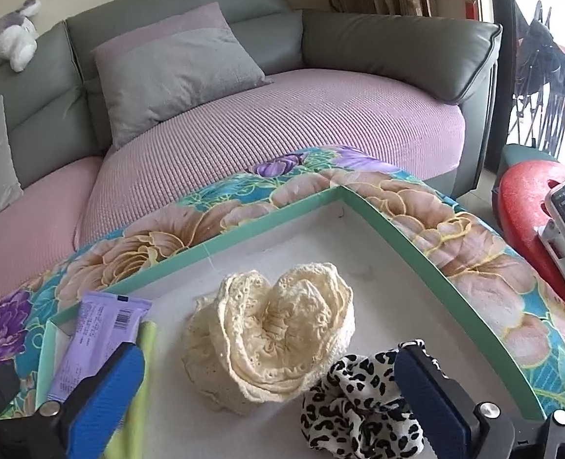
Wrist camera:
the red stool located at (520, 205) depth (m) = 0.250
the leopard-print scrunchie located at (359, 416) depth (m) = 0.109
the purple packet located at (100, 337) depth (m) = 0.177
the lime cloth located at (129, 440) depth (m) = 0.133
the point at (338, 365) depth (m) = 0.127
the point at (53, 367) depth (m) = 0.179
